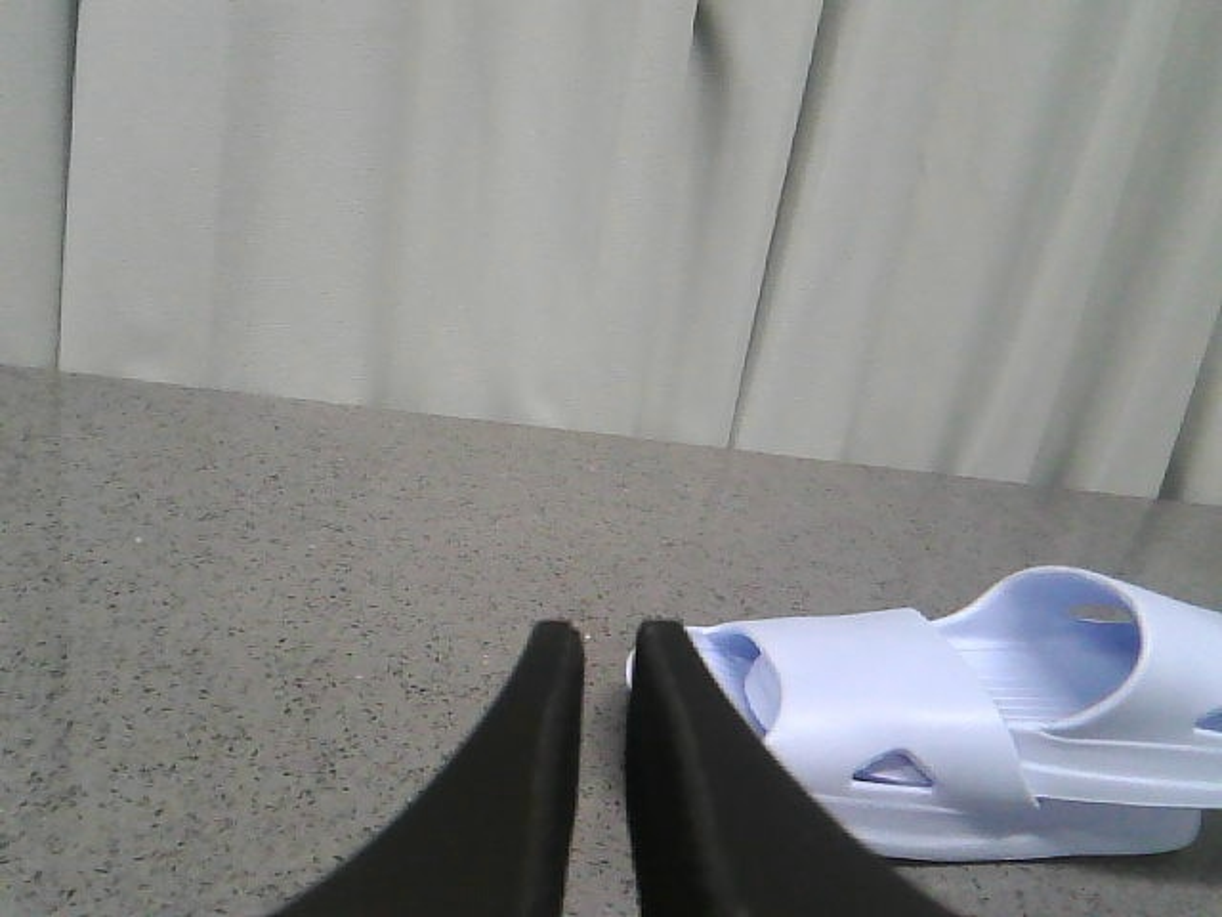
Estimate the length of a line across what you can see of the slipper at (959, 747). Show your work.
True span ≈ 10.0 cm
Endpoints: (954, 615), (964, 858)
Apparent span = √((964 − 954)² + (858 − 615)²) = 243 px
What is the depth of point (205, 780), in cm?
30.2
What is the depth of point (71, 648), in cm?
34.5
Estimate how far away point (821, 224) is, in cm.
63.7
